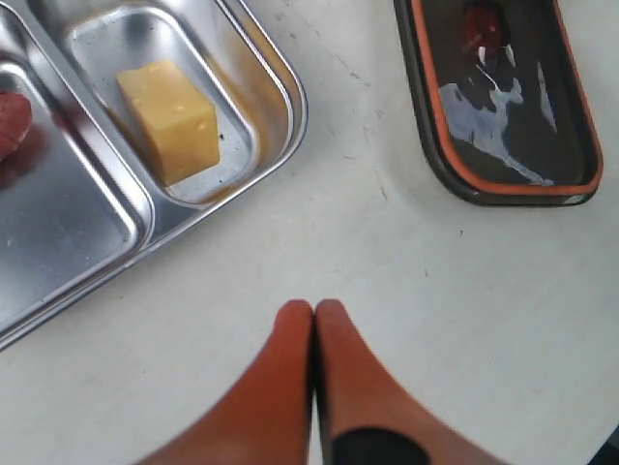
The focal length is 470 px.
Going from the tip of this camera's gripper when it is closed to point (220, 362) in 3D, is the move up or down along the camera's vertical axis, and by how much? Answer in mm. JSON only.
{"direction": "down", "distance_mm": 50}

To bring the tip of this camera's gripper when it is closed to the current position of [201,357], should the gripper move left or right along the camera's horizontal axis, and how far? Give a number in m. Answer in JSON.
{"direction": "left", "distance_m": 0.059}

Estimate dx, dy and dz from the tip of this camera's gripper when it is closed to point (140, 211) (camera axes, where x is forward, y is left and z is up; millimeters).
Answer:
(124, 87, 31)

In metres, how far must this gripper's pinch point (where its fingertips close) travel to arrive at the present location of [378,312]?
0.18

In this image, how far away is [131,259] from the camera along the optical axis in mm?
204

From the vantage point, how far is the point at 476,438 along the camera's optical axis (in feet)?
0.96

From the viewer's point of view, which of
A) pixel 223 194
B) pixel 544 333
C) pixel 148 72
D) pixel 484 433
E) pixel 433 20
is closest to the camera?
pixel 223 194

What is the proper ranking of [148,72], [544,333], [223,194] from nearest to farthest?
[223,194] → [148,72] → [544,333]

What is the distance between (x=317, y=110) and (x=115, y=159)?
135 mm

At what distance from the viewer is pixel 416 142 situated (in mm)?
325

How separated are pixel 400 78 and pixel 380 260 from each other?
129mm

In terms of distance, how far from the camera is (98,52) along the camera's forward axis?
274 mm

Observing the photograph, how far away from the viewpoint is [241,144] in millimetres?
288

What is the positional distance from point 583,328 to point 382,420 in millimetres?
323

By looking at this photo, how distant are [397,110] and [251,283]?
0.506 ft

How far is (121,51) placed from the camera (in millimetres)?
279

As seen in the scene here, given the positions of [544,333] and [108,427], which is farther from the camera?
[544,333]

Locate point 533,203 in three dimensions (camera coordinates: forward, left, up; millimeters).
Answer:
(334, -157, 5)

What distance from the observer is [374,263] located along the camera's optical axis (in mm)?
296

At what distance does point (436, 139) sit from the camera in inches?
12.49

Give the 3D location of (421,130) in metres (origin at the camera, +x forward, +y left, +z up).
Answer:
(0.327, -0.077, 0.055)

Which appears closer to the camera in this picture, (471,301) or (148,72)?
(148,72)

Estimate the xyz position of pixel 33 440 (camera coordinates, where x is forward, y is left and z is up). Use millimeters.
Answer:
(226, 129, -108)

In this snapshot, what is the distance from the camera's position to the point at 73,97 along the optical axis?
0.713 feet

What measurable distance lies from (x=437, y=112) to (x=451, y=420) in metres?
0.19

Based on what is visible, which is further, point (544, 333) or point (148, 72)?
point (544, 333)

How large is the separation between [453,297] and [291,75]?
0.570 ft
